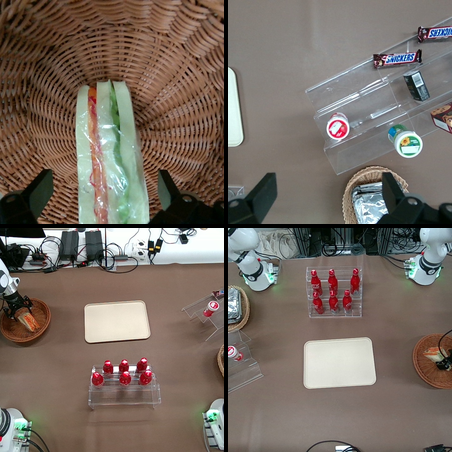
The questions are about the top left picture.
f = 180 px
Operator: Lateral offset, tool tip to the sandwich located at x=109, y=159 (m)?
Robot: 0.004 meters to the right
Operator: Operator check: the basket located at x=193, y=93 left or right of TCP?
A. right B. left
Robot: A. right
Operator: From the tips of the fingers, how far forward along the approach axis is the basket located at x=193, y=93?
A. 0.022 meters B. 0.042 meters C. 0.012 meters D. 0.079 meters
Robot: A. 0.022 meters
Operator: Find how much the sandwich located at x=109, y=159 is above or below the end effector axis, per the wrist camera.
A. 0.022 meters down B. 0.022 meters up
Robot: B. 0.022 meters up
